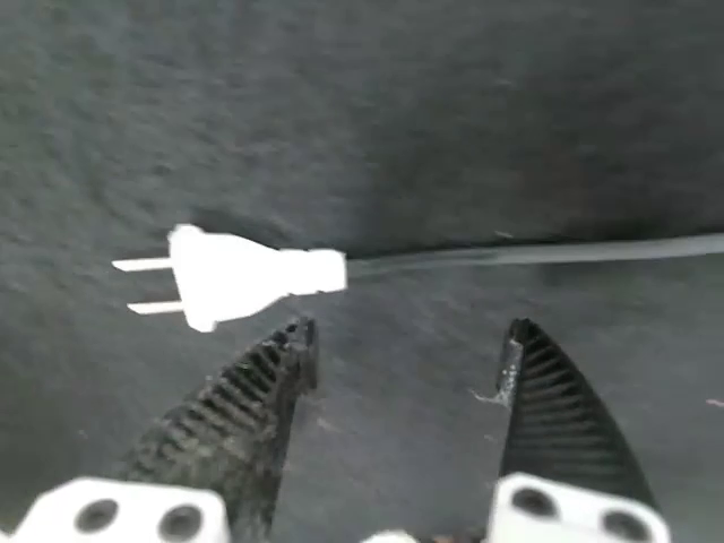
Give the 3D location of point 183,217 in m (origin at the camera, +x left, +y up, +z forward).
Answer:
(0.041, 0.011, 0.124)

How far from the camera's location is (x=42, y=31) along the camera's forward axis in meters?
0.100

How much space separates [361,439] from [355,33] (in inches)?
5.00

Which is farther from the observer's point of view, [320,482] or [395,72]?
[320,482]

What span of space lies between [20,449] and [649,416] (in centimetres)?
21.1

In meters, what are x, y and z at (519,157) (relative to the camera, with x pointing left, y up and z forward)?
(-0.036, 0.024, 0.114)

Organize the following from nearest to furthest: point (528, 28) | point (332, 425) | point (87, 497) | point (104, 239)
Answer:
point (87, 497) → point (528, 28) → point (104, 239) → point (332, 425)

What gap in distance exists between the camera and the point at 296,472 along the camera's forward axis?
185mm

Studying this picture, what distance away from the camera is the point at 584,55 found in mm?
101

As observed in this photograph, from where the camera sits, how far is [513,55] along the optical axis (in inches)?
3.99

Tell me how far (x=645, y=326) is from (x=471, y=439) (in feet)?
0.216

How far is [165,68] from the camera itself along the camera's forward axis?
0.104 m

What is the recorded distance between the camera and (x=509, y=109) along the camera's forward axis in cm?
10.8

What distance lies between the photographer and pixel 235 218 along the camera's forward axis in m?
0.124

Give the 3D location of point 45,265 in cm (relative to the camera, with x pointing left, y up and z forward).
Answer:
(8.0, 0.0, 13.3)

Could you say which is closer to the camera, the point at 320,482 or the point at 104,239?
the point at 104,239

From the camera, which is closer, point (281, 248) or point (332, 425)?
point (281, 248)

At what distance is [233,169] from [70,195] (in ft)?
0.131

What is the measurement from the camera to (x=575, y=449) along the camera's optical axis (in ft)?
0.286

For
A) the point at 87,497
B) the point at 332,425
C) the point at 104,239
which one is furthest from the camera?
the point at 332,425

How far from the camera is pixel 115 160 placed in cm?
11.6

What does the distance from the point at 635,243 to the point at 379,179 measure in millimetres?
65
